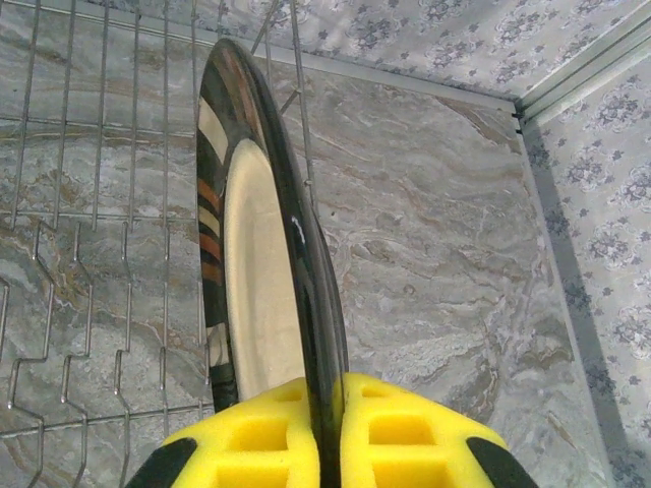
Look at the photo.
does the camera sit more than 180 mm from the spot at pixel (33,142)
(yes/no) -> Yes
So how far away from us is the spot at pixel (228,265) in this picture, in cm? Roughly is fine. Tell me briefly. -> Relative to the camera, the spot at pixel (228,265) sits at a depth of 23 cm.
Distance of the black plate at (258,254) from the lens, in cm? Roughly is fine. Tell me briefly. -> Along the camera's viewing axis, the black plate at (258,254) is 20 cm out.
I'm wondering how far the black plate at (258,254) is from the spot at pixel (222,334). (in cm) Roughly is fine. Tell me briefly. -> distance from the spot at pixel (222,334) to the black plate at (258,254) is roughly 7 cm
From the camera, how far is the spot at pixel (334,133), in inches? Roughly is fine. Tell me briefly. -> Measured from the camera, the spot at pixel (334,133) is 18 in away.
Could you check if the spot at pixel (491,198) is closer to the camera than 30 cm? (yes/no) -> No
